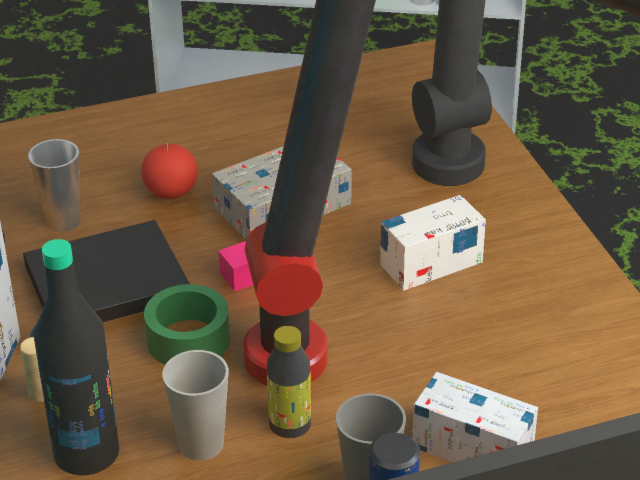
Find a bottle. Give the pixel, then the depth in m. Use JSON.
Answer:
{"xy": [289, 385], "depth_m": 1.754}

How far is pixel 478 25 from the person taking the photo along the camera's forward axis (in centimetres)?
204.5

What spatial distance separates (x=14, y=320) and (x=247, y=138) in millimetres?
521

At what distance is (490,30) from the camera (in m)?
4.05

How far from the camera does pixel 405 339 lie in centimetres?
193.9

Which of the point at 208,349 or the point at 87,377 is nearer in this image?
the point at 87,377

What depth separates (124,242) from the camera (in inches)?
81.06

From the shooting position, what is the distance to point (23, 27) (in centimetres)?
408.4

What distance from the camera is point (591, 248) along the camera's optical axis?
207.7cm

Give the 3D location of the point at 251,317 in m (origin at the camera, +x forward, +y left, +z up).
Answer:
(1.974, 0.087, -0.099)

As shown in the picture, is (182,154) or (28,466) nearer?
(28,466)

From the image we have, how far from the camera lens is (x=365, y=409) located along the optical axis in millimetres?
1718

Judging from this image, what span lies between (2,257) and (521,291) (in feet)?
2.17

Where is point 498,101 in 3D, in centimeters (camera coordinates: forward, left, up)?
(328.3, -37.8, 29.3)

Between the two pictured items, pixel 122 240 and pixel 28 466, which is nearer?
pixel 28 466

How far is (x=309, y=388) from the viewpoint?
1.78m

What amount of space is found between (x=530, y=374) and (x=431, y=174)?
40.3cm

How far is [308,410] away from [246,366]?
126 millimetres
